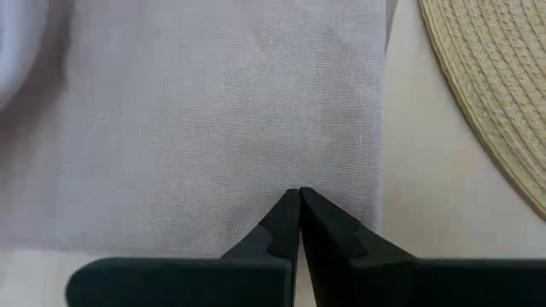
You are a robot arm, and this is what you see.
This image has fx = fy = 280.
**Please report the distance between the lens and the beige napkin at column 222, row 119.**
It's 0.104m away.

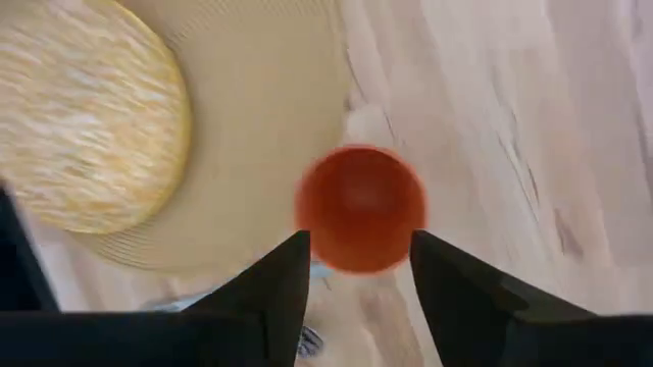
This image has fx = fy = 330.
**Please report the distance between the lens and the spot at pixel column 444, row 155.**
It's 0.281m away.

